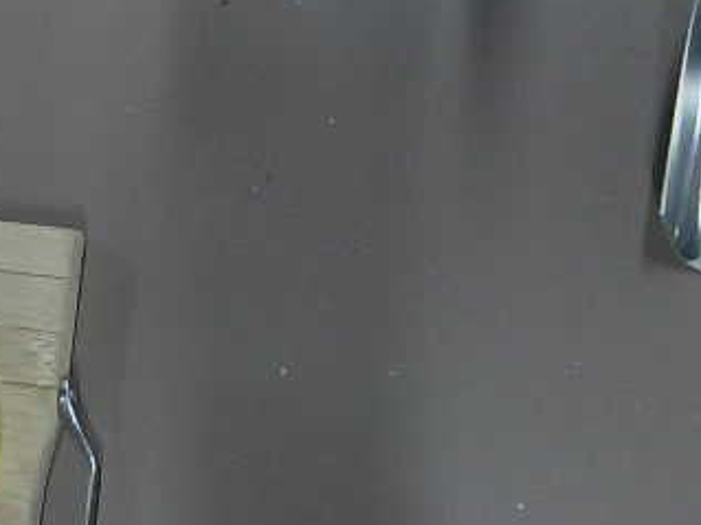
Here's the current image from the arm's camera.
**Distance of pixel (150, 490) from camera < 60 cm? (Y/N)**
Y

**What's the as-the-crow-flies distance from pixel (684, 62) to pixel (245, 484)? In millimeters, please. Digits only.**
229

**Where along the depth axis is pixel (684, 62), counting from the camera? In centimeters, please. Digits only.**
37.7

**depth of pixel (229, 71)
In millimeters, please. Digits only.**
418

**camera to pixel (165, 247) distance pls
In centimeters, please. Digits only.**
41.6

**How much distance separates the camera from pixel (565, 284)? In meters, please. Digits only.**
0.405

